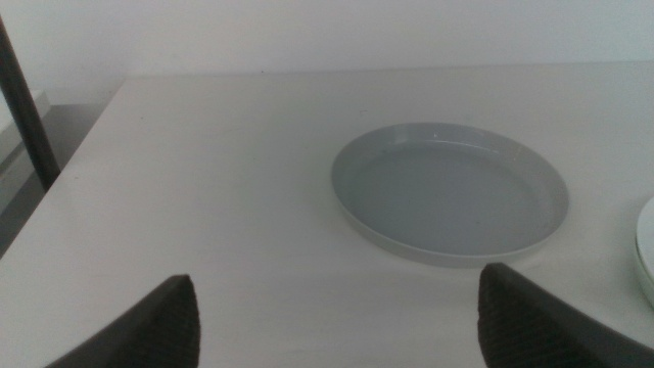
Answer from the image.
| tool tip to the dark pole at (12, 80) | 0.367 m |
